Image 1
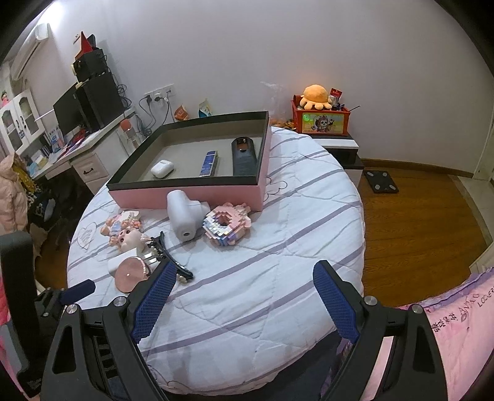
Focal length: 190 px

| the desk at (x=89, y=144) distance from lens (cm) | 77.5 |
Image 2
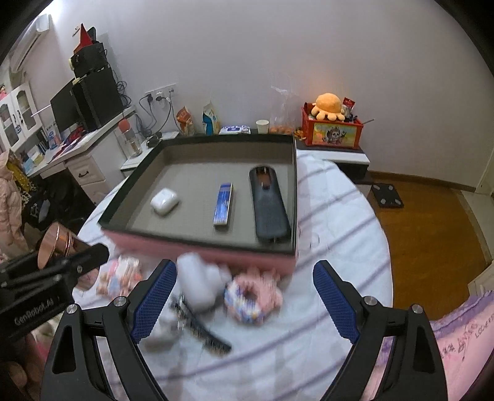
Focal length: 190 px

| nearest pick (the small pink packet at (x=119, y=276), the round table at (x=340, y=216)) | small pink packet |
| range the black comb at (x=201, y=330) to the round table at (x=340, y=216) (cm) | 23.7 |
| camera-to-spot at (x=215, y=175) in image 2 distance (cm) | 34.7 |
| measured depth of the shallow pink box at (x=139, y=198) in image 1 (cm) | 29.0 |
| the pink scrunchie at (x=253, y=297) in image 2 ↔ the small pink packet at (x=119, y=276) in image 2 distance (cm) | 17.2 |
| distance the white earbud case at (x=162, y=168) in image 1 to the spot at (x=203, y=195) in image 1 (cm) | 14.8 |
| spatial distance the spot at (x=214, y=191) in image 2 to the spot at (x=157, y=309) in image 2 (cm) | 25.1 |
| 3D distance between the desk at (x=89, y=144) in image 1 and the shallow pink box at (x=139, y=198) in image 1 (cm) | 93.1 |
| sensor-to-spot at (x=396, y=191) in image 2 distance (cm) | 117.7 |
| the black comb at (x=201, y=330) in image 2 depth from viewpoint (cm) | 17.0 |
